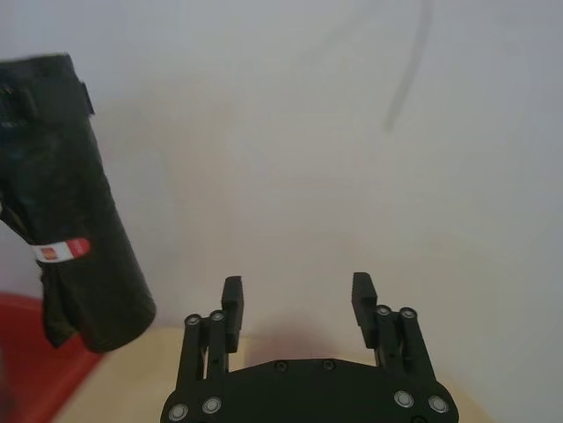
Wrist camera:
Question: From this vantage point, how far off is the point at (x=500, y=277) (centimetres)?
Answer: 28 cm.

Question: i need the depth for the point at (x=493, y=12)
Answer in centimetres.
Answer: 21 cm.

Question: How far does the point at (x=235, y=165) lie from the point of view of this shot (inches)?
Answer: 12 in.

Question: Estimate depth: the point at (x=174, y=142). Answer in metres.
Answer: 0.30 m.

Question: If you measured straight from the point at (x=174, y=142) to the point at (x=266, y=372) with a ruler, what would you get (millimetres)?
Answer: 240 mm.

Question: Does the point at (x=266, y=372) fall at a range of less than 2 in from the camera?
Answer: No.

